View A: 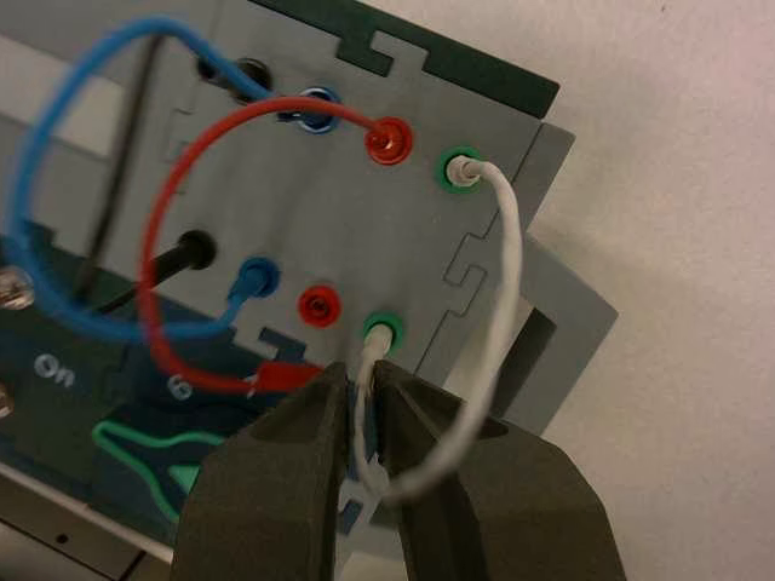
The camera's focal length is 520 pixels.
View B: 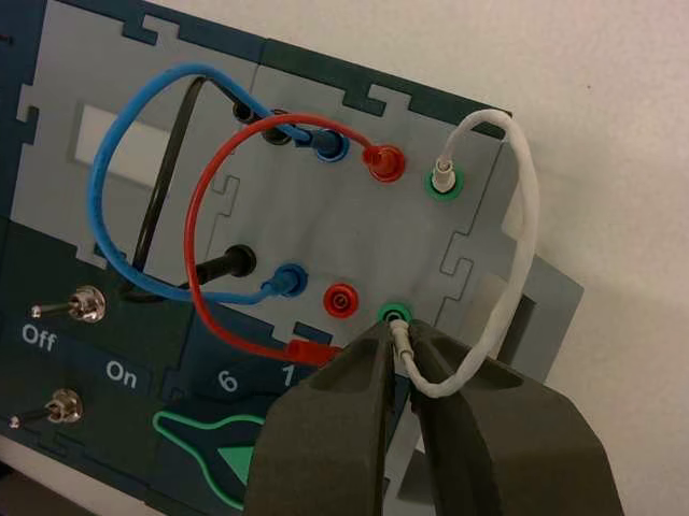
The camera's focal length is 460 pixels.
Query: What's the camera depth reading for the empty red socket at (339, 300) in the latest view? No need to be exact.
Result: I'd say 183 millimeters.
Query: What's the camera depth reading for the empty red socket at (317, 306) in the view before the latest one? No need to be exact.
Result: 163 millimeters from the camera.
